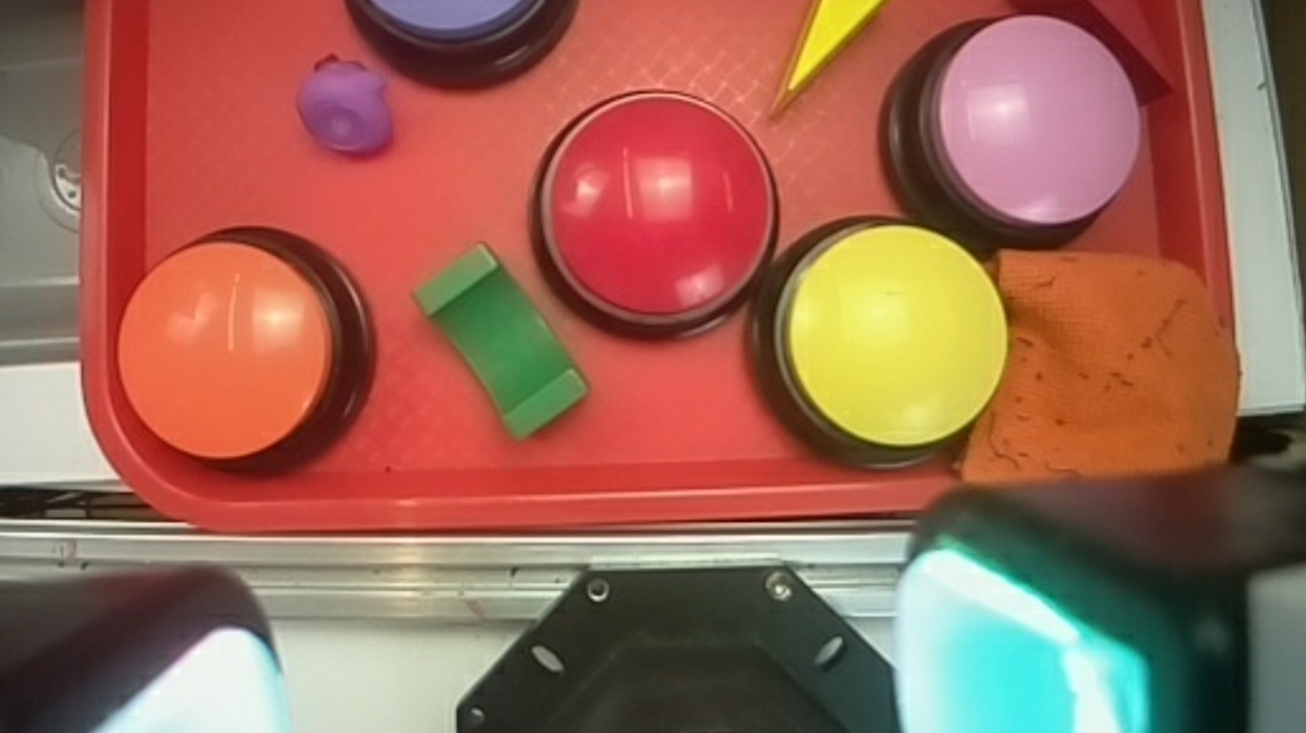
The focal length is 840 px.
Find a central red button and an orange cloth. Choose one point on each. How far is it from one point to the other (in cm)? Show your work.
Central red button: pixel (658, 209), depth ≈ 27.6 cm
Orange cloth: pixel (1109, 369), depth ≈ 26.9 cm
Gap across the image ≈ 15.8 cm
Depth gap = 27.6 - 26.9 = 0.7 cm
Distance = √(gap across the image² + depth gap²) = √(15.8² + 0.7²) = 15.8 cm
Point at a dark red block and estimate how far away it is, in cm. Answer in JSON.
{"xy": [1089, 8], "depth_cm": 27.9}
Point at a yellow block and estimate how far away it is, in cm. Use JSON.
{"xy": [848, 1], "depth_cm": 27.7}
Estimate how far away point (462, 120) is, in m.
0.308
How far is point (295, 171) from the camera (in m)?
0.309
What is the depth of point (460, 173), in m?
0.307
